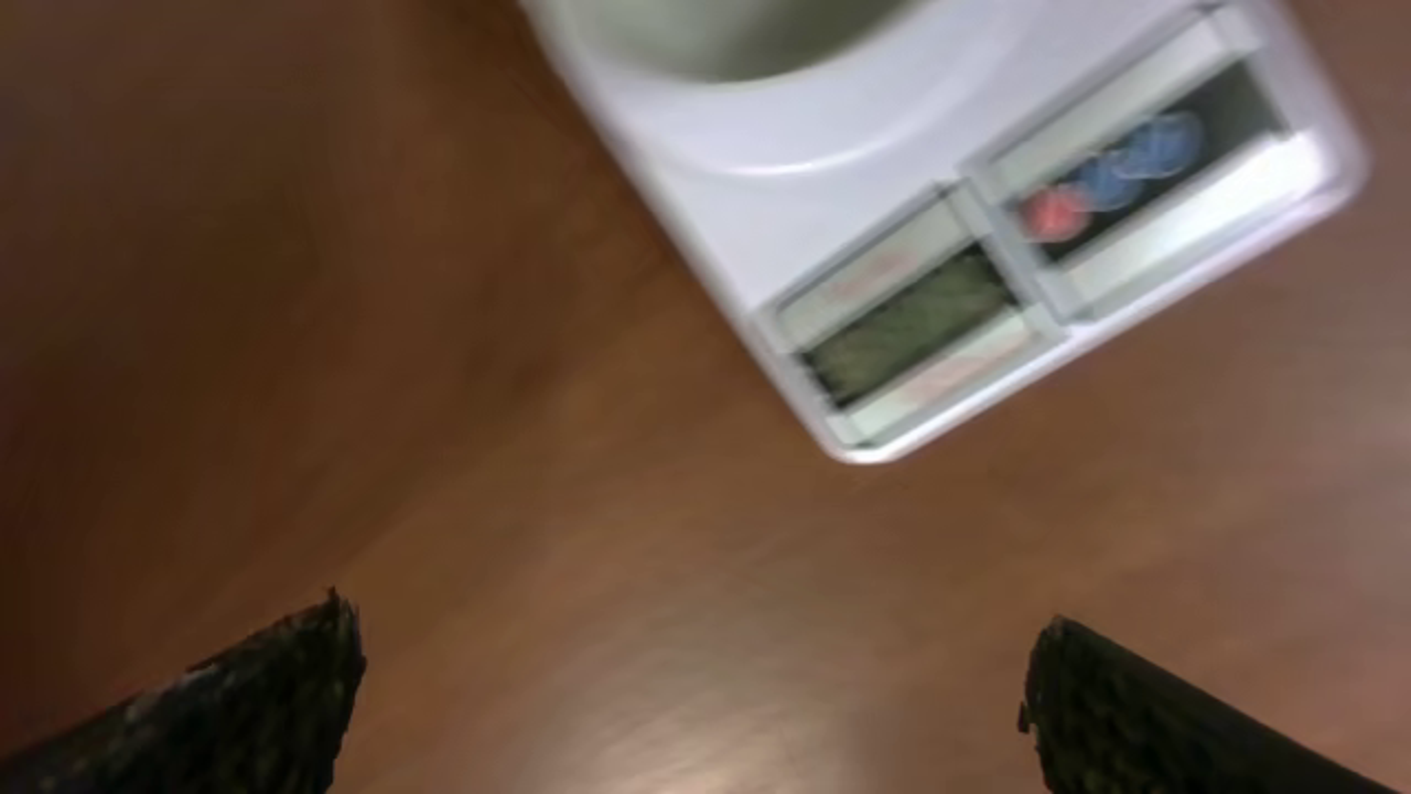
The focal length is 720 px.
The physical length of the display at (x=957, y=296) comes to roughly 2.4 inches.
The display at (x=957, y=296) is approximately 0.8 inches in width.
